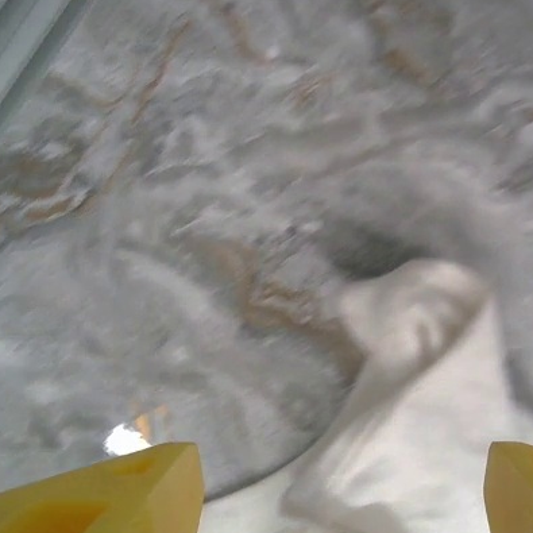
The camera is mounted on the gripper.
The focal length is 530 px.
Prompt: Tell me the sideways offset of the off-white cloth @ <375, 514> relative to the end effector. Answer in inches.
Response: right: 0.5 in

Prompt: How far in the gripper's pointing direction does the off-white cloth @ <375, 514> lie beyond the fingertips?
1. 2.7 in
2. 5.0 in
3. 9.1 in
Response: 1

